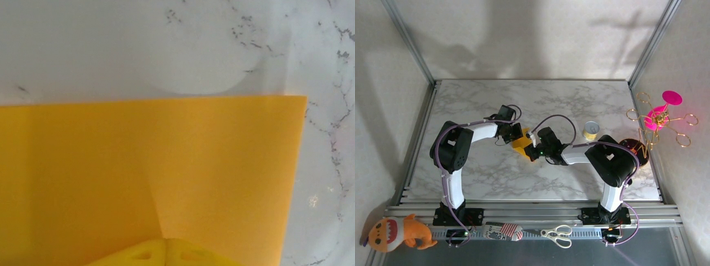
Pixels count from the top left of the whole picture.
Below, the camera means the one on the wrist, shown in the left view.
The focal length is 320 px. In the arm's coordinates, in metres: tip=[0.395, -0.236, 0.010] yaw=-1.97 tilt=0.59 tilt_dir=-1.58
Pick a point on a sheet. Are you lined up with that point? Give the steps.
Sheet: pixel (114, 183)
Going straight down, the gripper lands at: (165, 256)
Offset right in the picture ≈ -0.016 m
Offset up in the picture ≈ 0.028 m
Picture right, in the arm's axes = (cos(yaw), sin(yaw)) = (cos(-1.97), sin(-1.97)) = (-0.389, -0.921)
Picture up, in the arm's axes = (-sin(yaw), cos(yaw)) = (0.921, -0.389)
Move = offset right × picture right + offset up × picture up = -0.016 × (-0.389, -0.921) + 0.028 × (0.921, -0.389) = (0.032, 0.004) m
Target = tip + move = (0.395, -0.236) + (0.032, 0.004) = (0.427, -0.232) m
Distance to move = √(0.032² + 0.004²) = 0.032 m
Lined up (within 0.02 m)? 0.032 ≥ 0.02, so no
